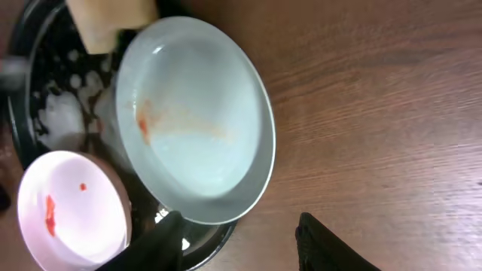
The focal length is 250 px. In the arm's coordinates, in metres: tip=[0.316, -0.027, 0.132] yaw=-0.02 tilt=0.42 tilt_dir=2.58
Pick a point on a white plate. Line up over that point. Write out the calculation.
White plate: pixel (196, 123)
Where the gripper would land: (294, 142)
Gap right in the picture ≈ -0.099 m
Gap up in the picture ≈ 0.011 m
Picture right, in the arm's axes = (cos(yaw), sin(yaw)) = (cos(-0.02), sin(-0.02)) = (1.000, -0.020)
Picture up, in the arm's axes = (-sin(yaw), cos(yaw)) = (0.020, 1.000)
Move = gap right · picture right + gap up · picture up = -0.099 · (1.000, -0.020) + 0.011 · (0.020, 1.000) = (-0.099, 0.013) m
Target = tip + move = (0.316, -0.027) + (-0.099, 0.013) = (0.217, -0.014) m
Distance to move = √((-0.099)² + 0.013²) = 0.100 m
Lined up before the move (within 0.02 m)? 0.100 ≥ 0.02, so no
